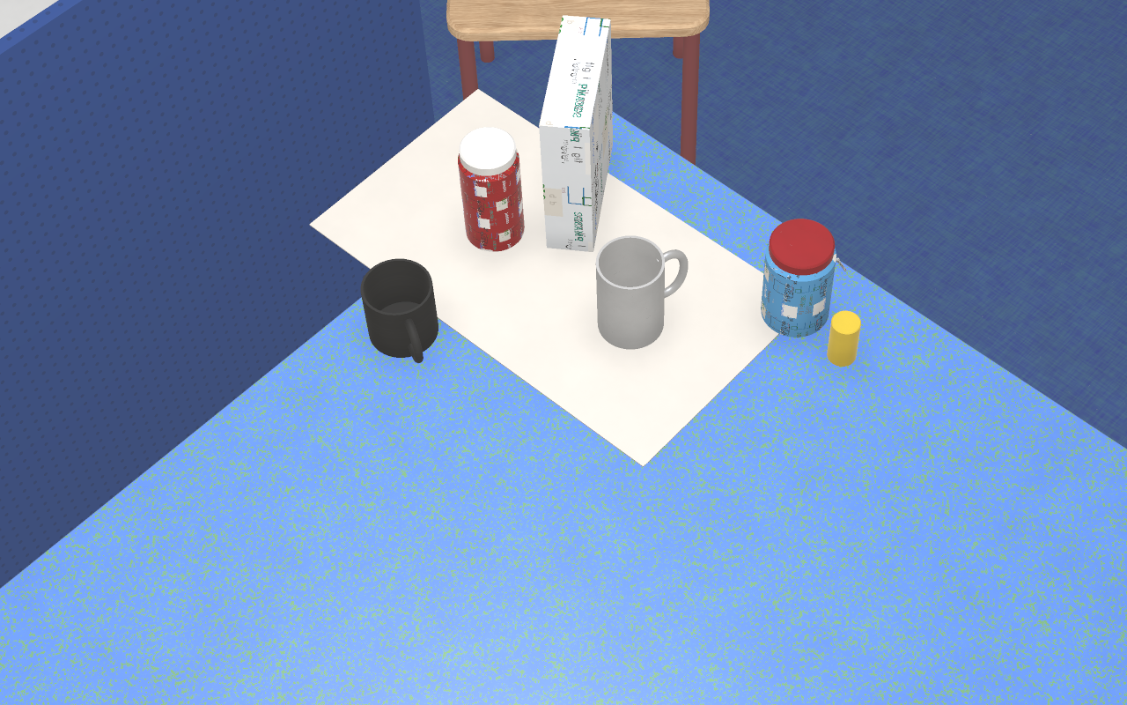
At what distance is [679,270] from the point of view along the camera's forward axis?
2.15 m

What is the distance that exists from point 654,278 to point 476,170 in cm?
23.4

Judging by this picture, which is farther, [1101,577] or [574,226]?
[574,226]

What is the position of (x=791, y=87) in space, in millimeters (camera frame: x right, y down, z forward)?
(441, -513, 3669)

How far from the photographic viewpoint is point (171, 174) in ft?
7.81

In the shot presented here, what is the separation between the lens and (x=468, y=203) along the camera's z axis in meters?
2.18

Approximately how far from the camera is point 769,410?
2.09 meters

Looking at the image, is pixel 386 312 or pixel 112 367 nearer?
pixel 386 312

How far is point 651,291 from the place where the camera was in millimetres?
2074

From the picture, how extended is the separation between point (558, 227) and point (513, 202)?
2.55 inches

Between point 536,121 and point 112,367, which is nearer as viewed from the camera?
point 112,367

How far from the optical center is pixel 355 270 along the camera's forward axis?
9.263 ft

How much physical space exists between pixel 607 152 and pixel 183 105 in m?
0.53

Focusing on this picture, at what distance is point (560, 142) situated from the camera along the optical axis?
208.7 cm

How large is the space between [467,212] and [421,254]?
0.283 ft

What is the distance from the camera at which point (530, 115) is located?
3.65m

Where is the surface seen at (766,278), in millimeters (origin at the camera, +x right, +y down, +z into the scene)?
(225, -82, 2101)
